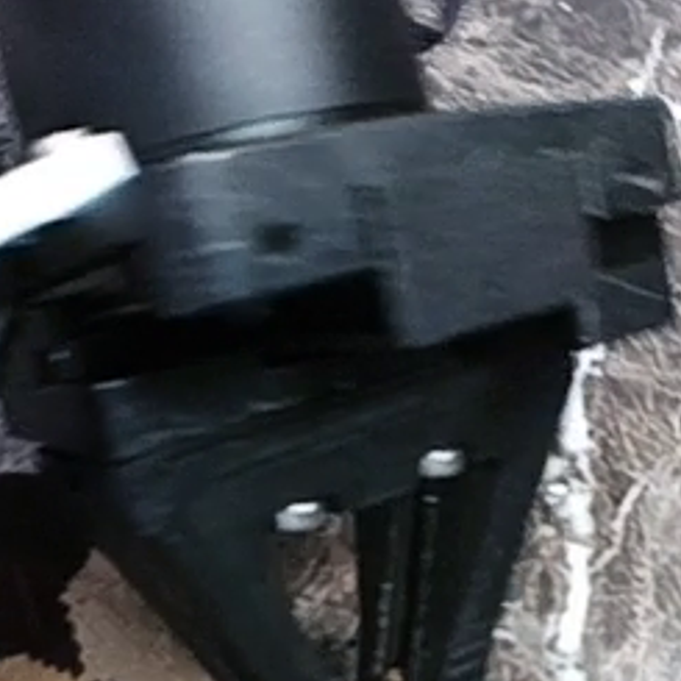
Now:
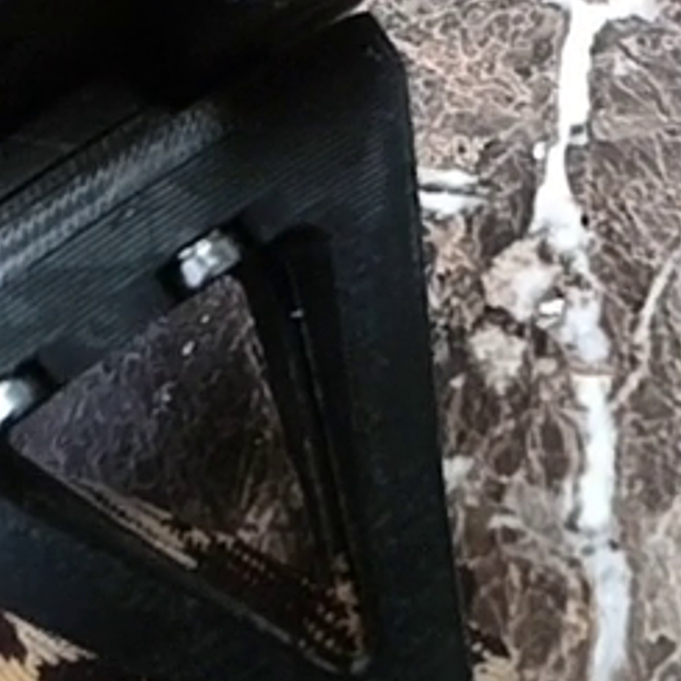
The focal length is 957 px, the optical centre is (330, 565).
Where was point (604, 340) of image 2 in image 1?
[591, 522]
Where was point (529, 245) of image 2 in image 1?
hidden
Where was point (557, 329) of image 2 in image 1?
[559, 506]
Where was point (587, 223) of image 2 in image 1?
[591, 435]
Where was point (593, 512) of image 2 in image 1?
[567, 641]
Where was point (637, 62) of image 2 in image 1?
hidden
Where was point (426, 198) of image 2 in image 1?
hidden
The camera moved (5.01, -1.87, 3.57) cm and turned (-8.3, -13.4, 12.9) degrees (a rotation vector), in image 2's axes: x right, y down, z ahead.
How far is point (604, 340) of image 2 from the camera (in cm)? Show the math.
In image 1: (591, 522)
Lens distortion: too large to triangulate
Depth ≈ 13.8 cm
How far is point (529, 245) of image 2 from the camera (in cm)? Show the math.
In image 1: hidden, so can't triangulate
Depth ≈ 14.6 cm
